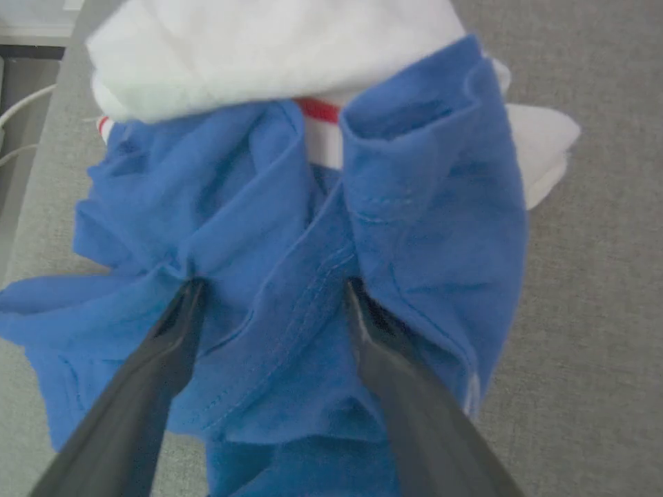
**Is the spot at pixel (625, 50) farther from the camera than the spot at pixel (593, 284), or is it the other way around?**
The spot at pixel (625, 50).

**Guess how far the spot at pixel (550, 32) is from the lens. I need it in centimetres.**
15.9 cm.

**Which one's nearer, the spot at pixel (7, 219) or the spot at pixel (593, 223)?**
The spot at pixel (593, 223).

